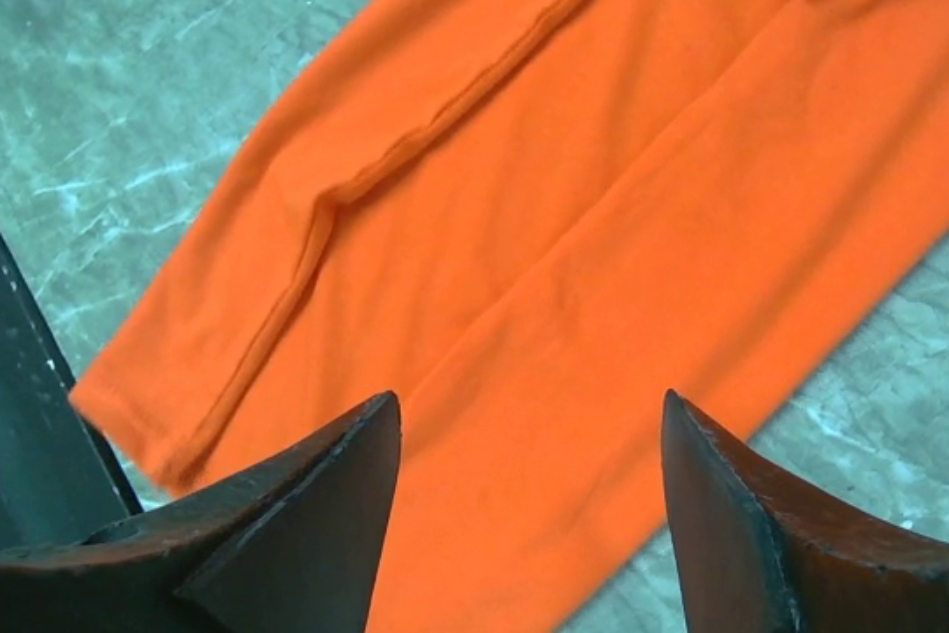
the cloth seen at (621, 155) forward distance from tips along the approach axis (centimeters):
15.0
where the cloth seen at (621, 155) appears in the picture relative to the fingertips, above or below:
above
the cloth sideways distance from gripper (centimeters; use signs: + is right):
3.2
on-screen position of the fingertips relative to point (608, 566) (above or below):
above
